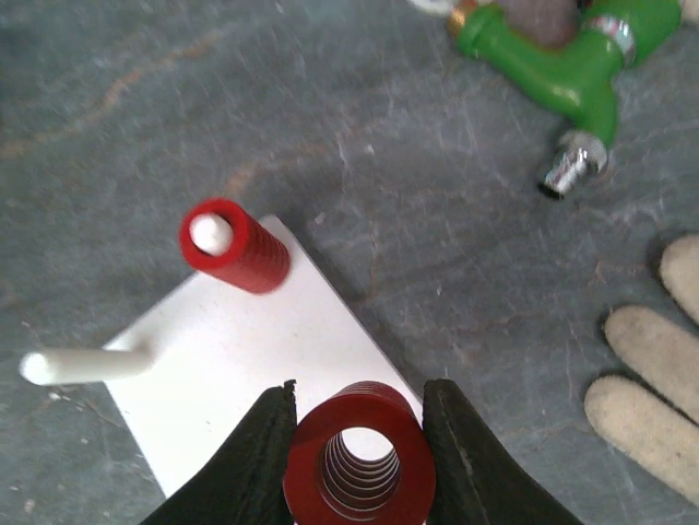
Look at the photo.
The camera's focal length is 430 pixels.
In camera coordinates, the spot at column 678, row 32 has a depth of 9in.
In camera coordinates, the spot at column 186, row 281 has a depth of 9in.
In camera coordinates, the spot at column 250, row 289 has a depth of 8in.
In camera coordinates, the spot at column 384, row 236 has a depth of 9in.
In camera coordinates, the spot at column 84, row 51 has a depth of 11in.
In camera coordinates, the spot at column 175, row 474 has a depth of 8in.
